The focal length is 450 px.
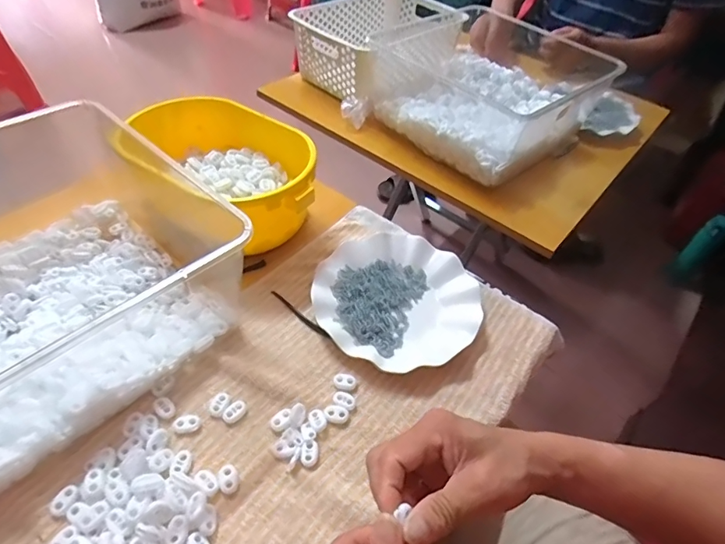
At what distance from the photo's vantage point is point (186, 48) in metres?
2.370

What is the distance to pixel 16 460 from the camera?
33.5cm

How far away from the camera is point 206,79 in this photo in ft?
8.083

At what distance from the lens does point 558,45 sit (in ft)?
3.290

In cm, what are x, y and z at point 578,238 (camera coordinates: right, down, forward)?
(66.4, -10.4, 137.9)

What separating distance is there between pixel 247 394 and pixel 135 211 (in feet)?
0.930

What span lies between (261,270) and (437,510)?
328 millimetres

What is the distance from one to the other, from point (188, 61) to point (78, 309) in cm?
236.7

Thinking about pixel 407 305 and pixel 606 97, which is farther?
pixel 606 97

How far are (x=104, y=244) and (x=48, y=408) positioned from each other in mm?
219

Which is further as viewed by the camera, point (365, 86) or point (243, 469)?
point (365, 86)

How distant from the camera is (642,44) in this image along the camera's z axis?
113.1 centimetres

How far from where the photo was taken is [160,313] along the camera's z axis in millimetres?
468

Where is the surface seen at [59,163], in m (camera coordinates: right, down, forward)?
(-1.053, -0.378, 1.562)

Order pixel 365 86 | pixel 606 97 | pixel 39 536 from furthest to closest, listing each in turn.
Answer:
pixel 606 97, pixel 365 86, pixel 39 536

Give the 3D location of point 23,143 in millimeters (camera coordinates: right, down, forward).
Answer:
(-1107, -422, 1468)

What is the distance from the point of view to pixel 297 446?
1.274 ft

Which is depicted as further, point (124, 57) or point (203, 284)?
point (124, 57)

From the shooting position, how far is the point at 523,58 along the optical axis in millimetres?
1082

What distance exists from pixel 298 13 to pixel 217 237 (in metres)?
0.514

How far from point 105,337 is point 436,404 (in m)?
0.321

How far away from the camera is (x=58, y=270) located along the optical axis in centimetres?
48.4

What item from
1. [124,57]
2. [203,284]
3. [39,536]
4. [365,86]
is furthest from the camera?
[124,57]
